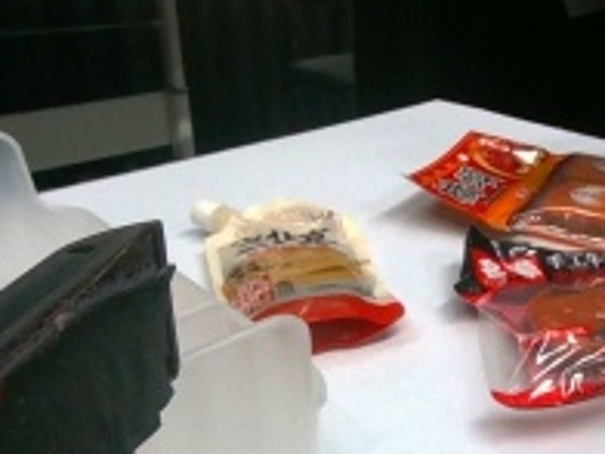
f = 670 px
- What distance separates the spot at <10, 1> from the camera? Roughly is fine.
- ~1.90 meters
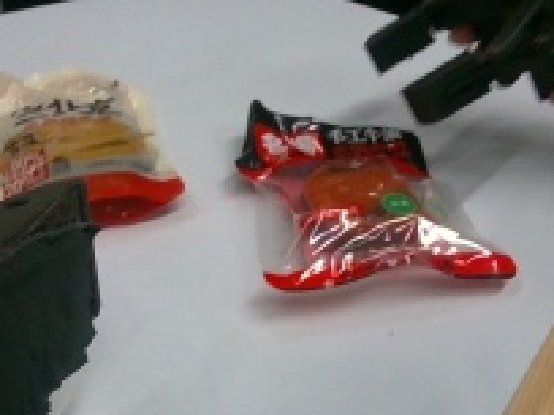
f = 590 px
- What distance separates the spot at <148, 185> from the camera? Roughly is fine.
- ~0.29 meters
